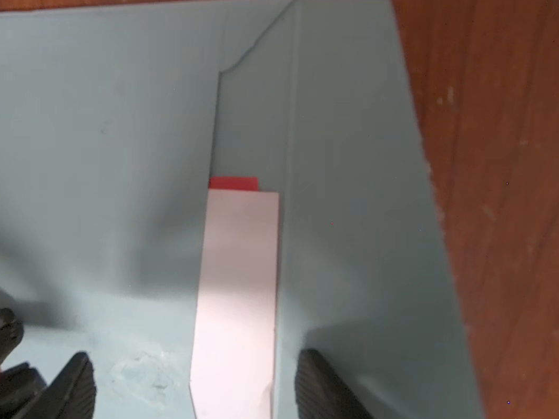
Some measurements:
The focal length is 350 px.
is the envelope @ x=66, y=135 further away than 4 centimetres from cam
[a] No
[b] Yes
b
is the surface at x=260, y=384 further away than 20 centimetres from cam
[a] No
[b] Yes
a
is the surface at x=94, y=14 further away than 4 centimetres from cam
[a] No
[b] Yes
b
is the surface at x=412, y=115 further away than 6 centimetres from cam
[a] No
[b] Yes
b
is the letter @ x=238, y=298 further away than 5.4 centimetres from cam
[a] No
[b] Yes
b
